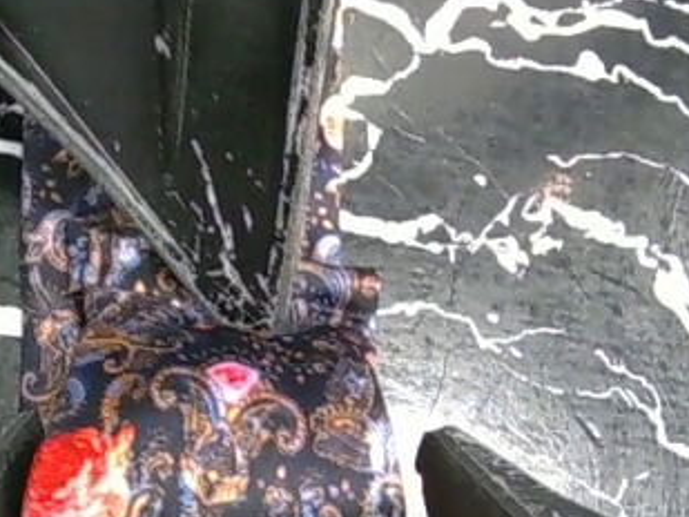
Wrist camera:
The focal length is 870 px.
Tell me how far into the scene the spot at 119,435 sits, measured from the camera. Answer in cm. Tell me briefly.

12.4 centimeters or so.

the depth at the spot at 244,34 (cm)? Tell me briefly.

13.2 centimeters.

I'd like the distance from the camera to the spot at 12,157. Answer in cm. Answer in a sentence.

It's 17.3 centimeters away.

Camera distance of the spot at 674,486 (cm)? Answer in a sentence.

The camera is 19.5 centimeters from the spot at 674,486.

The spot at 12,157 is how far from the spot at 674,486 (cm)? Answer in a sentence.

I'd say 15.8 centimeters.

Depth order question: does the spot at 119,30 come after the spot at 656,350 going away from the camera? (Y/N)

N.

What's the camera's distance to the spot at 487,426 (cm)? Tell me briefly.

Maybe 18.7 centimeters.

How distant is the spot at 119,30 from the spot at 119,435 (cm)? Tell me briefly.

Estimated: 6.2 centimeters.

